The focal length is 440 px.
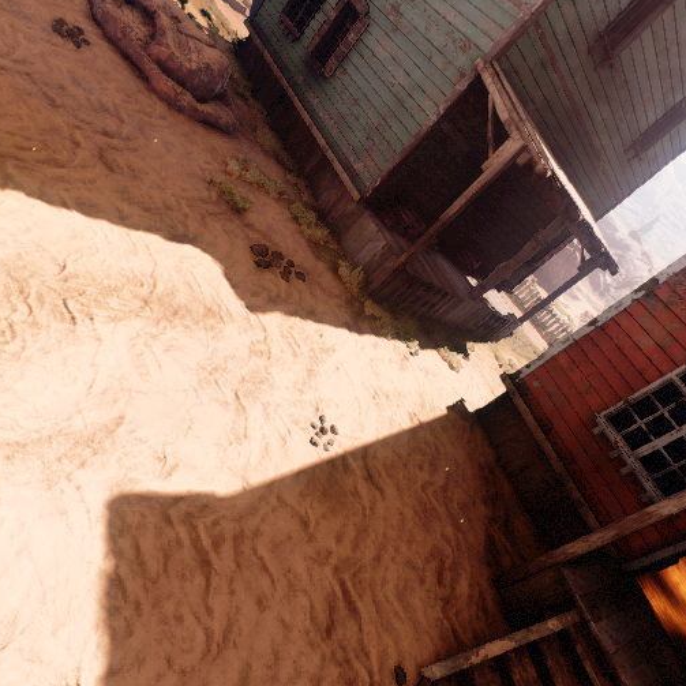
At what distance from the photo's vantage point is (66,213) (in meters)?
4.40

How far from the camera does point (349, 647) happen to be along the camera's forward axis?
3.44 meters

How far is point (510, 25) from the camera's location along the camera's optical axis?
275 inches

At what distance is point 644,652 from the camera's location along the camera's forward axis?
4652mm

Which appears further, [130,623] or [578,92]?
[578,92]

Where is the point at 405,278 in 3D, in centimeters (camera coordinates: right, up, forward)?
(118, 120, 807)

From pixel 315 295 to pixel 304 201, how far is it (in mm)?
3551

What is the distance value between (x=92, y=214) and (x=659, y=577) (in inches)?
356

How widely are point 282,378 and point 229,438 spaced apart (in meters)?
1.18

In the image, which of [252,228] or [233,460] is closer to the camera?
[233,460]

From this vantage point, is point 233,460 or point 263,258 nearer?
point 233,460

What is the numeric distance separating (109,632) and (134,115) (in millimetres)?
6890

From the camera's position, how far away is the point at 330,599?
11.8 ft

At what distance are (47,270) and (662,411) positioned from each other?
751 centimetres

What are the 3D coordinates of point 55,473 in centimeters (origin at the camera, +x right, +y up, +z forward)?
(-182, -83, 285)

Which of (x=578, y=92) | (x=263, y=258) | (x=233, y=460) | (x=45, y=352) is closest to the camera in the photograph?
(x=45, y=352)

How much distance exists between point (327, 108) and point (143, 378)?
27.3 feet

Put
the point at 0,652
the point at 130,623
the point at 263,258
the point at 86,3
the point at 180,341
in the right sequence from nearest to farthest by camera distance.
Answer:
the point at 0,652
the point at 130,623
the point at 180,341
the point at 263,258
the point at 86,3

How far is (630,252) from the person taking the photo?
195 feet

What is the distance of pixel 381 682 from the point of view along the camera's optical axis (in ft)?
11.2

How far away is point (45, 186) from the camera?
4.49 meters

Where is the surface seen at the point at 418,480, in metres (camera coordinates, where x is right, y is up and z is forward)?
(0.95, -1.73, 5.47)

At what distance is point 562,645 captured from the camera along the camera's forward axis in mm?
4502
